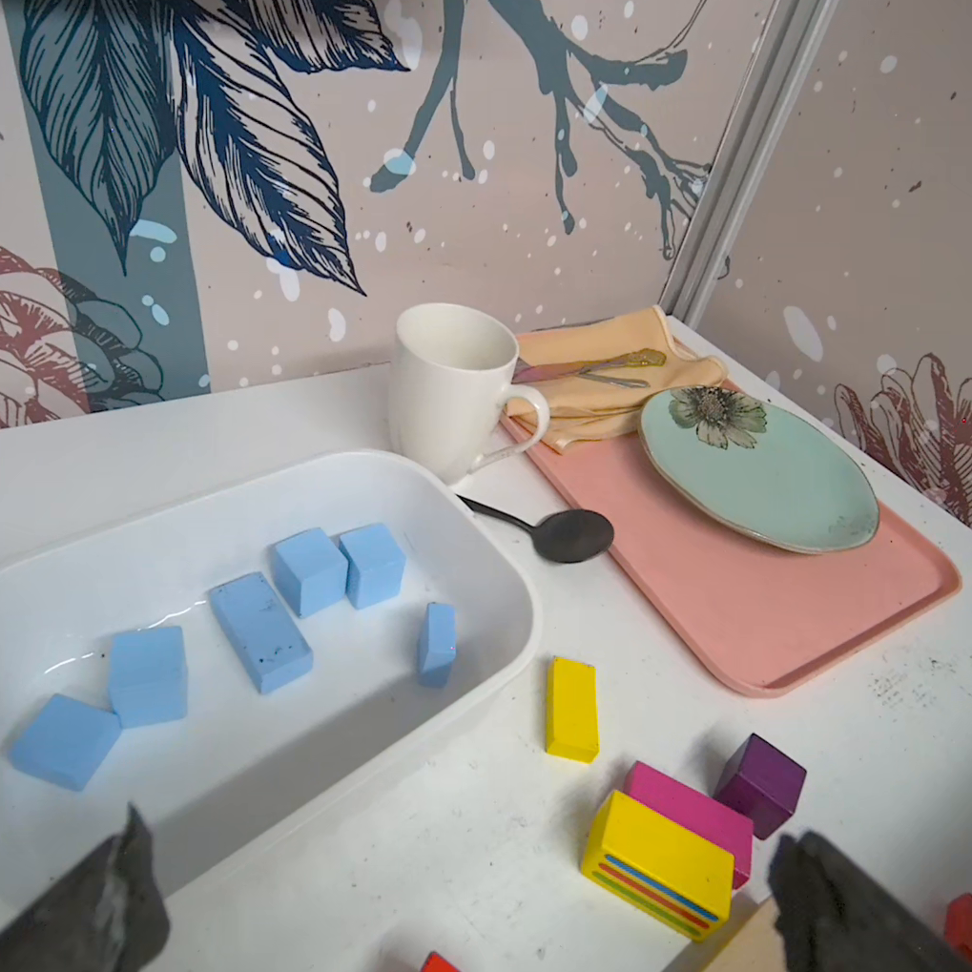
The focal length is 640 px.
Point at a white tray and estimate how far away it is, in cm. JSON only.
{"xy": [230, 775], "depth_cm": 29.5}
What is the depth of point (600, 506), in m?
0.485
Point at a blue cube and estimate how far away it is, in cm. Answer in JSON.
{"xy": [58, 751], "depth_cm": 27.3}
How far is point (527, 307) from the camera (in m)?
0.690
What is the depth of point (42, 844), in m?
0.260
